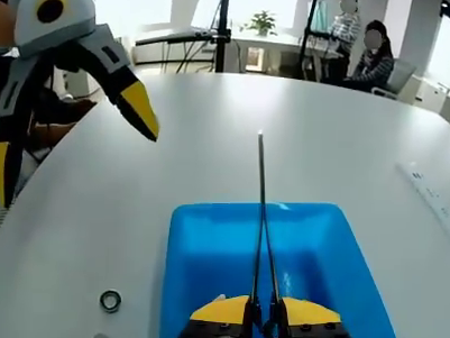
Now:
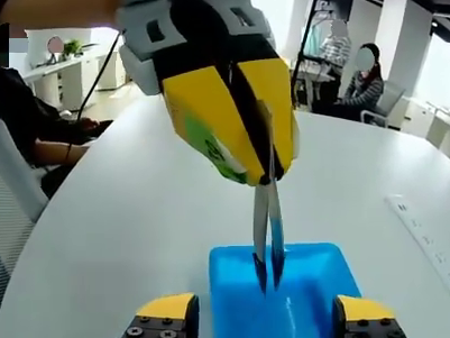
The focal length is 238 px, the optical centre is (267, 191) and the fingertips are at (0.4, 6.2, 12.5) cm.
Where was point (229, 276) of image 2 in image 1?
[200, 239]
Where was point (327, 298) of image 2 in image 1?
[327, 265]
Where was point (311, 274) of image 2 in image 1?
[309, 239]
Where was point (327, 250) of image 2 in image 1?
[327, 212]
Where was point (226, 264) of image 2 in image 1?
[194, 224]
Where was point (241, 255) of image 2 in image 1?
[215, 214]
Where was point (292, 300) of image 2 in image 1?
[283, 270]
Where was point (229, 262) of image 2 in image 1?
[198, 221]
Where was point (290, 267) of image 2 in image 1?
[285, 230]
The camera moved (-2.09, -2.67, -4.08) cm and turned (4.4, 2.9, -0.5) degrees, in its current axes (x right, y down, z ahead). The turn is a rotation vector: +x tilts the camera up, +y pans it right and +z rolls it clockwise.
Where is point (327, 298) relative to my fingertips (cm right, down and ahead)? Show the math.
Same point in image 1: (327, 265)
Lens distortion: too large to triangulate
Estimated depth ≈ 21.6 cm
Right of the camera ≈ 6.0 cm
Down from the camera ≈ 10.7 cm
From the fingertips = (right, down, depth) − fingertips = (6.0, 10.7, 21.6) − (0.4, 6.2, 12.5) = (5.6, 4.5, 9.1) cm
Would closing now pinch that exact spot? no
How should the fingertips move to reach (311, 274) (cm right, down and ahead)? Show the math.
Same point in image 1: (309, 239)
Lens distortion: too large to triangulate
Estimated depth ≈ 23.3 cm
Right of the camera ≈ 4.6 cm
Down from the camera ≈ 8.6 cm
From the fingertips = (right, down, depth) − fingertips = (4.6, 8.6, 23.3) − (0.4, 6.2, 12.5) = (4.2, 2.4, 10.8) cm
Would closing now pinch that exact spot? no
